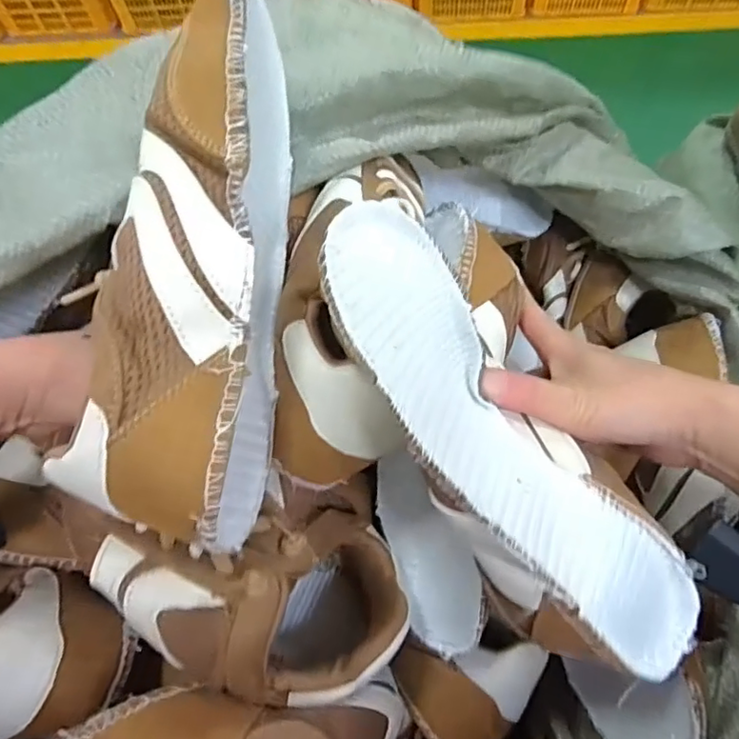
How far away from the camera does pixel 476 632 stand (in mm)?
285

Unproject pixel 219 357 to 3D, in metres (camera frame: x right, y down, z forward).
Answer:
(-0.054, -0.005, 0.213)

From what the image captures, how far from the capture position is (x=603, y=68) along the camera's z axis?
221.7 centimetres

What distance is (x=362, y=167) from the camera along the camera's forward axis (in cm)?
30.9

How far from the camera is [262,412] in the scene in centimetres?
25.6

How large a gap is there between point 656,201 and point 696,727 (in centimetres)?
30.7

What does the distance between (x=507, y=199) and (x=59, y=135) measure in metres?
0.31

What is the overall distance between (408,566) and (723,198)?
0.39 metres

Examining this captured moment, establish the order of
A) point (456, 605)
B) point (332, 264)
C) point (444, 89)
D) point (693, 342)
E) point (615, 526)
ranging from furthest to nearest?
point (693, 342) → point (444, 89) → point (456, 605) → point (615, 526) → point (332, 264)

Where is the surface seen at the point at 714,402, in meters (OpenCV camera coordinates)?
(0.157, 0.015, 0.261)

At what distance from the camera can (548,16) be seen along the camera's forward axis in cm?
213.7

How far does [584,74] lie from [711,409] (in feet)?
7.96

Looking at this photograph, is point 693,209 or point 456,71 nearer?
point 456,71

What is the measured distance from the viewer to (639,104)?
2.22 metres

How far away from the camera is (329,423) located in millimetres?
258

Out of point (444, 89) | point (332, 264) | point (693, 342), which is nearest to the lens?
point (332, 264)

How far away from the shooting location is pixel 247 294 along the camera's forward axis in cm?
22.0

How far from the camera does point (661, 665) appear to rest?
0.820ft

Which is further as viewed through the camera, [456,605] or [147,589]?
[456,605]

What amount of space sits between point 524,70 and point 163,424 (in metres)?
0.29

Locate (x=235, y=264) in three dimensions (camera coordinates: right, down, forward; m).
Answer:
(-0.049, -0.039, 0.218)

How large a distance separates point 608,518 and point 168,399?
0.19m

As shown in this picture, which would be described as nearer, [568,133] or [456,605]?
[456,605]
